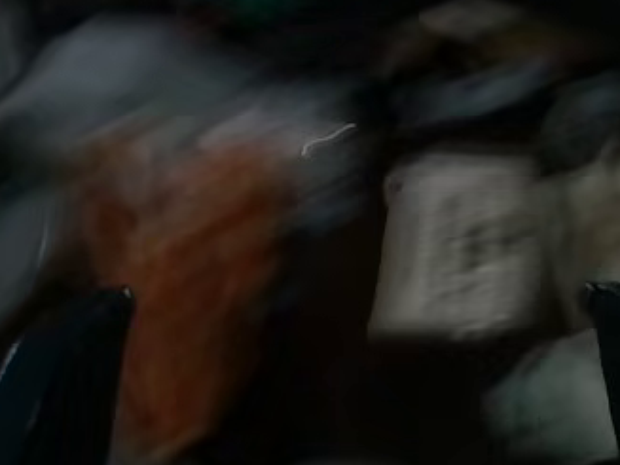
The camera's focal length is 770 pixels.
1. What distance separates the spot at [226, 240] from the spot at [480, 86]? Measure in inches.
Around 8.2 in, point to point.
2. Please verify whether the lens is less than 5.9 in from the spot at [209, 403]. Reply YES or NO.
NO
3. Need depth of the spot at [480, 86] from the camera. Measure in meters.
About 0.372 m from the camera.
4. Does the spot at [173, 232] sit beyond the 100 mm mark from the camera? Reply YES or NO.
YES
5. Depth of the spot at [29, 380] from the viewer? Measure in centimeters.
The spot at [29, 380] sits about 8.0 cm away.
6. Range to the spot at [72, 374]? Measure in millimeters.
Its depth is about 85 mm.
